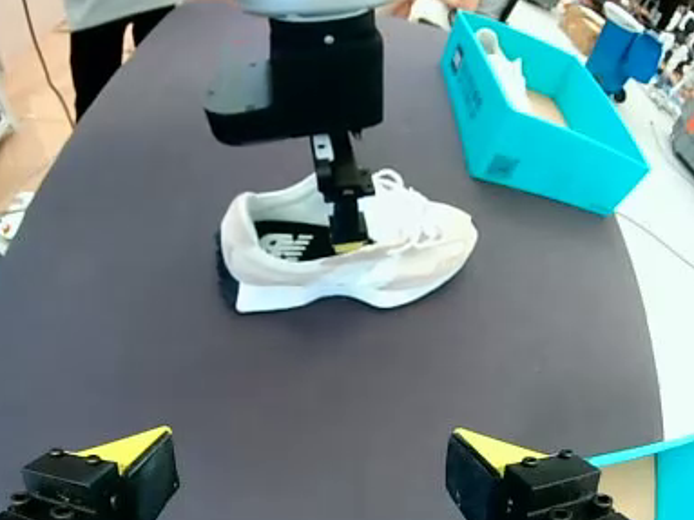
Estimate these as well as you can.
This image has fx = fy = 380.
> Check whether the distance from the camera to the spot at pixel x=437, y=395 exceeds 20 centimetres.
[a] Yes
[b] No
[a]
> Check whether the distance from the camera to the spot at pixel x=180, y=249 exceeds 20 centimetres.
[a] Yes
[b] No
[a]
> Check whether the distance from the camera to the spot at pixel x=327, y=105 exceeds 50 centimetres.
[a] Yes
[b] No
[b]
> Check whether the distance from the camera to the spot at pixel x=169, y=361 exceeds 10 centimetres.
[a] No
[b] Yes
[b]
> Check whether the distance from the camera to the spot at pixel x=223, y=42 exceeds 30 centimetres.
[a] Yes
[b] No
[a]
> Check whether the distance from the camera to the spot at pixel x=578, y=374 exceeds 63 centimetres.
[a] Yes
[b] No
[b]
